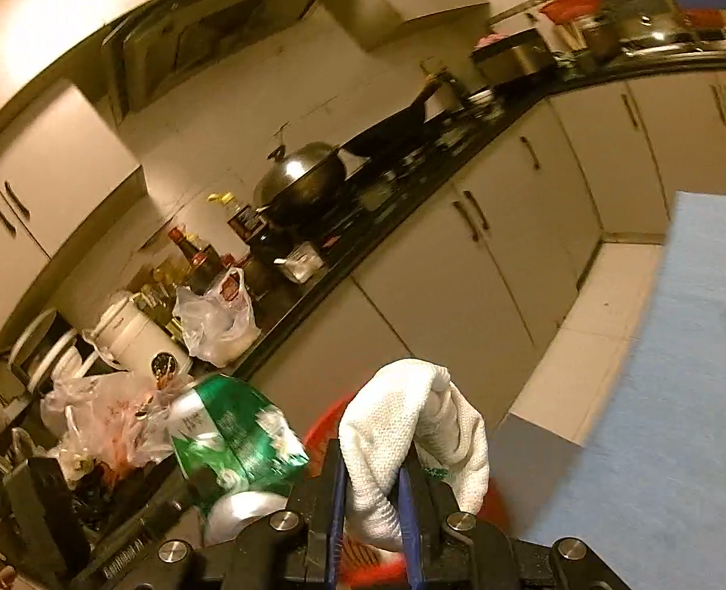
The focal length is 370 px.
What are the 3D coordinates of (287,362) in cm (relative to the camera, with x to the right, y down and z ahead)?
(-15.4, 13.6, 72.0)

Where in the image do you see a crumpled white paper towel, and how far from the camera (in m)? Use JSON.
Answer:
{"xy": [402, 427], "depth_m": 0.100}

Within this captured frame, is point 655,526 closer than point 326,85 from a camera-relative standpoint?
Yes

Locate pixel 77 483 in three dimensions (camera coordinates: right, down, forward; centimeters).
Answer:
(-65.3, 38.7, 54.8)

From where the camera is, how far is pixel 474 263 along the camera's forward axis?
0.972 meters

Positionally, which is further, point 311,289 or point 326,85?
point 326,85

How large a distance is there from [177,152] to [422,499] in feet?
4.165

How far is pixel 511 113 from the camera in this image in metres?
1.048

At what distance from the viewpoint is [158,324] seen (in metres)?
0.843

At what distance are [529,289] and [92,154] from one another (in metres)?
1.334

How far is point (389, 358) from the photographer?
0.846m

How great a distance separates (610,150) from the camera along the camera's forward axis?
1110 millimetres

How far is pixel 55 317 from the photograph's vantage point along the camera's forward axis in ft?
2.585

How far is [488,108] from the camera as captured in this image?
49.61 inches

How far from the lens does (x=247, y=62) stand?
112.5cm

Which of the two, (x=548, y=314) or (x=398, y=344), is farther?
(x=548, y=314)

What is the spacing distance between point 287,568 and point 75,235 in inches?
38.59

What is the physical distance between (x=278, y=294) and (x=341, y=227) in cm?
24.7
